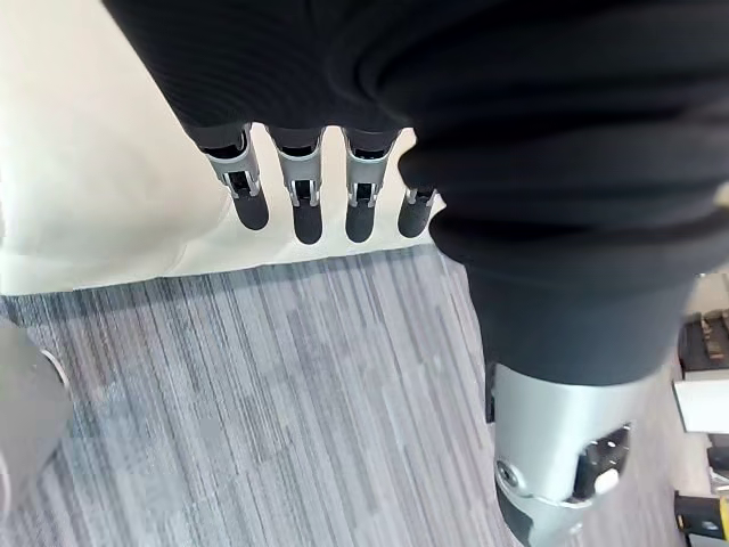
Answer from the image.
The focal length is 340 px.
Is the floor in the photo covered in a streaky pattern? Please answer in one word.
Yes
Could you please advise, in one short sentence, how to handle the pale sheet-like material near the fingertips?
Grip it gently near its edge and lift it slowly so that it doesn't crease or tear.
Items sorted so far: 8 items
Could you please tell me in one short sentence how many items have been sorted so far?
So far, 8 items have been sorted.
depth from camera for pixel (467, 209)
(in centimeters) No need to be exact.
7 cm.
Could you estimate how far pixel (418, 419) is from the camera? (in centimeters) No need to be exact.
90 cm.
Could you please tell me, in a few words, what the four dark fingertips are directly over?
The pale cream material
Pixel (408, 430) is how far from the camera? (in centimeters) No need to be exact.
87 cm.
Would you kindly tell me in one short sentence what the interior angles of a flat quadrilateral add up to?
The interior angles of a flat quadrilateral add up to 360 degrees.
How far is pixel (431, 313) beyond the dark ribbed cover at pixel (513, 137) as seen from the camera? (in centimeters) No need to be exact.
96 cm.
